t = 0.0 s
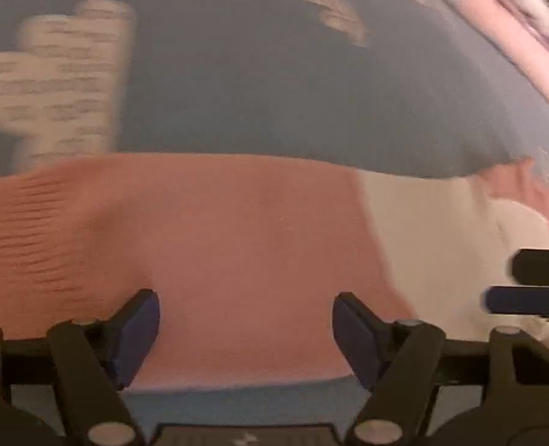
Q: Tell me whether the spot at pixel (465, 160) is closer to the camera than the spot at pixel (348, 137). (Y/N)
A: N.
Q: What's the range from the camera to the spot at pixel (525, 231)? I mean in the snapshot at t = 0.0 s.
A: 41.2 centimetres.
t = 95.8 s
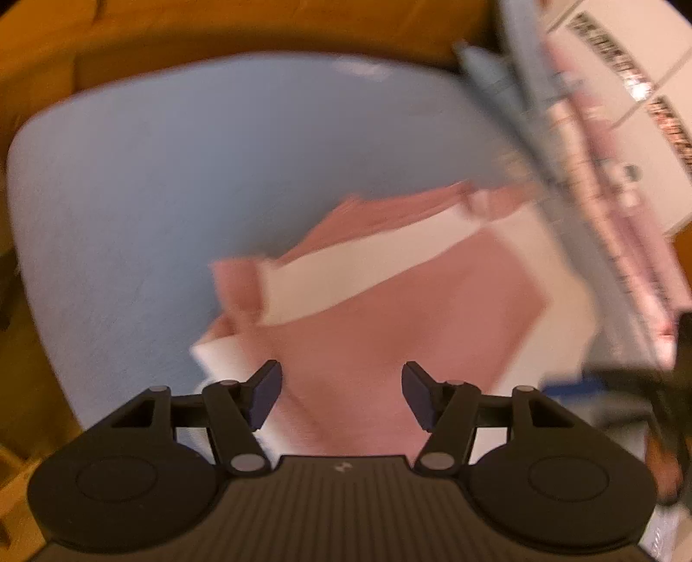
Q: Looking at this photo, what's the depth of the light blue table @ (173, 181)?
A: 18.2 centimetres.
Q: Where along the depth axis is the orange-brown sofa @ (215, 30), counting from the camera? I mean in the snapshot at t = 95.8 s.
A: 24.0 centimetres.
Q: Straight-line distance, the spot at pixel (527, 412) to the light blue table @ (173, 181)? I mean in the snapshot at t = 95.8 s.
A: 22.1 centimetres.
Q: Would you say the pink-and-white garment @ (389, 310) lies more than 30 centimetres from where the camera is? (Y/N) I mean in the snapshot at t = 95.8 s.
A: N.
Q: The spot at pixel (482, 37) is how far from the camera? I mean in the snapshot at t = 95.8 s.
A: 57.6 centimetres.
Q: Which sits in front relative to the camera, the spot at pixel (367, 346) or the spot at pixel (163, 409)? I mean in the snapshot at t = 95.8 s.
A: The spot at pixel (163, 409).
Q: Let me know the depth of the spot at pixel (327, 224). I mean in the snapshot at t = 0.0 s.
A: 23.8 centimetres.
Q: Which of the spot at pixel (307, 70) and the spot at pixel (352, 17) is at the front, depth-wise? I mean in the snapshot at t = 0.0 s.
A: The spot at pixel (307, 70).
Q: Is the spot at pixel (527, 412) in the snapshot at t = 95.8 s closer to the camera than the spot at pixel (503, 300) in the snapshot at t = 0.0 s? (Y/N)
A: Y.
